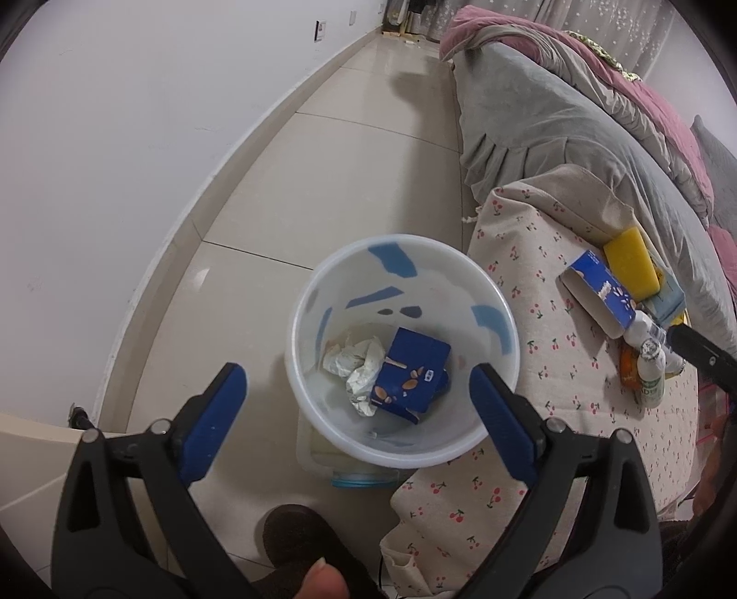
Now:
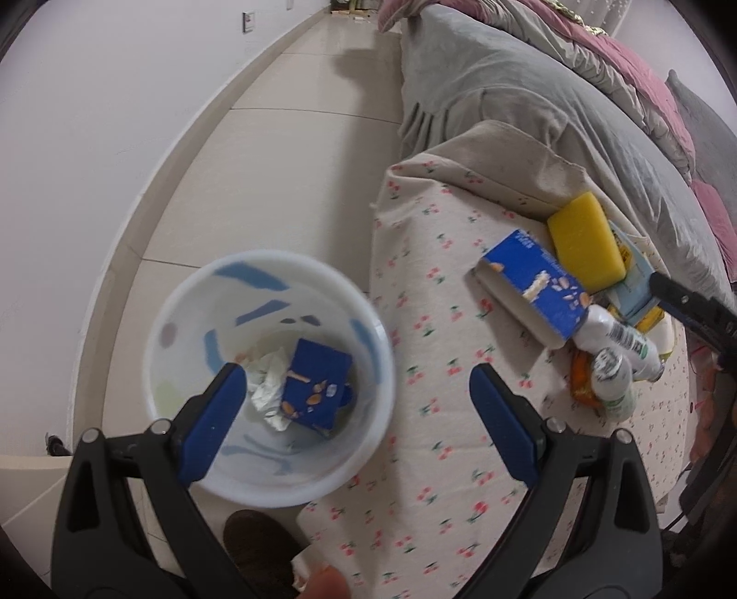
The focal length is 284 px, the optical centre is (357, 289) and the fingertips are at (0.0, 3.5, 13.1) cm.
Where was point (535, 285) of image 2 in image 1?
[604, 290]
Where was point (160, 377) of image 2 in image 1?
[300, 342]
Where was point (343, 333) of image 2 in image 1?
[444, 323]
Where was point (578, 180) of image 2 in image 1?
[628, 217]
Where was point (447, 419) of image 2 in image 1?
[554, 383]
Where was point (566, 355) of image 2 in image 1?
[617, 349]
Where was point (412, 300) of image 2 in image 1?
[524, 292]
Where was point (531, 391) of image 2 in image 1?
[597, 372]
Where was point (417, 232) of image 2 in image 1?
[523, 242]
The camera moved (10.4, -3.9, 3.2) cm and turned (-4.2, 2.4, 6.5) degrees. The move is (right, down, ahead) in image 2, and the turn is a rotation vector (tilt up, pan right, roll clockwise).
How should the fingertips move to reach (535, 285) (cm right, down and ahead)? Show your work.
Same point in image 1: (604, 290)
Lens distortion: too large to triangulate
Depth by eye ≈ 17.7 cm
Right of the camera ≈ 13.0 cm
Down from the camera ≈ -0.3 cm
From the fingertips = (right, down, depth) - fingertips = (13.0, -0.3, 17.7) - (0.0, 3.5, 13.1) = (13.0, -3.8, 4.6) cm
Between the fingers? no
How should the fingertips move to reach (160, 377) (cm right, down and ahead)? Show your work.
Same point in image 1: (300, 342)
Lens distortion: too large to triangulate
Depth by eye ≈ 17.1 cm
Right of the camera ≈ -15.0 cm
Down from the camera ≈ 6.7 cm
From the fingertips = (right, down, depth) - fingertips = (-15.0, 6.7, 17.1) - (0.0, 3.5, 13.1) = (-15.0, 3.2, 4.0) cm
Between the fingers? no
